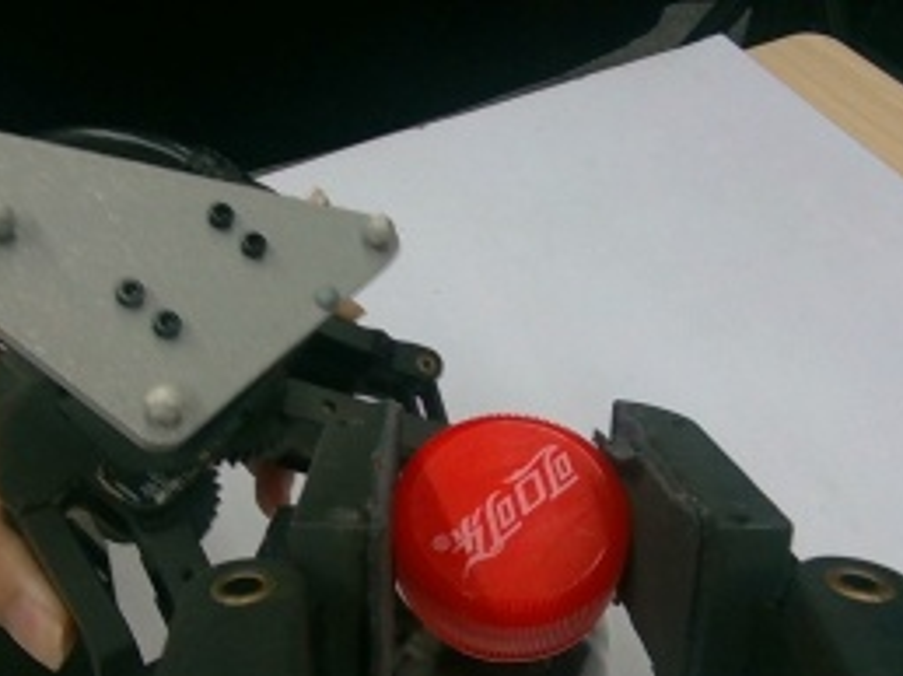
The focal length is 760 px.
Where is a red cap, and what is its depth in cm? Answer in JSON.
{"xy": [509, 534], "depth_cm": 8.9}
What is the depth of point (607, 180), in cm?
45.8
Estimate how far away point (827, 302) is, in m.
0.393
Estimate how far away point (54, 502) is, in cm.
14.5
